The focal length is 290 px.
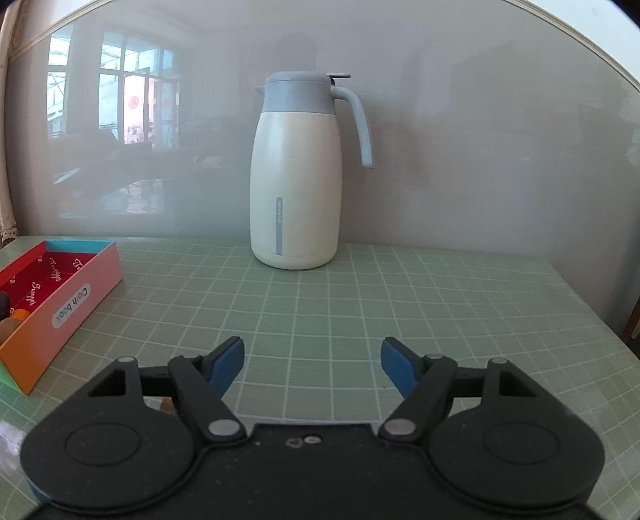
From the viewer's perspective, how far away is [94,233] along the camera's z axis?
1.780 ft

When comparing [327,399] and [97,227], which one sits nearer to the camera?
[327,399]

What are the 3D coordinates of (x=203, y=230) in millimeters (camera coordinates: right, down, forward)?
(-210, -81, 534)

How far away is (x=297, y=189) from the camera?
0.363m

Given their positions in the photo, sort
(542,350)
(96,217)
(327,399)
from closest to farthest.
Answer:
1. (327,399)
2. (542,350)
3. (96,217)

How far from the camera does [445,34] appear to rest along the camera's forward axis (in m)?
0.350

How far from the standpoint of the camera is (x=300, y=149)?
0.346 meters

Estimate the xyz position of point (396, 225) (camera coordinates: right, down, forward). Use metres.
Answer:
(0.146, -0.085, 0.515)

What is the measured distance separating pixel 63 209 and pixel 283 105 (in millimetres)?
595

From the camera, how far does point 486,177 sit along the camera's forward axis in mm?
461

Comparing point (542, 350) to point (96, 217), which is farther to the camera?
point (96, 217)

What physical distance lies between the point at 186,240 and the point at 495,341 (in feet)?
1.623

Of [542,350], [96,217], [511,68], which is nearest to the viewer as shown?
[542,350]

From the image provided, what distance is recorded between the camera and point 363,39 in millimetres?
372

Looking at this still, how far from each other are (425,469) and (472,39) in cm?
59.6

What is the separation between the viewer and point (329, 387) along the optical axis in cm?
23.7

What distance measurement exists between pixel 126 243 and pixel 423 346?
1.695 feet

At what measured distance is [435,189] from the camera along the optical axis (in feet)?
1.578

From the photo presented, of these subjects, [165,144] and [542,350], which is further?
[165,144]

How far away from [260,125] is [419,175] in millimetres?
277

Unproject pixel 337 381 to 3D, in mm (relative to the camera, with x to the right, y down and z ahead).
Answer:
(19, 92, 244)

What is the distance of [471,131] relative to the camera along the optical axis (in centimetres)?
42.8

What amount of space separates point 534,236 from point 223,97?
65.7 centimetres
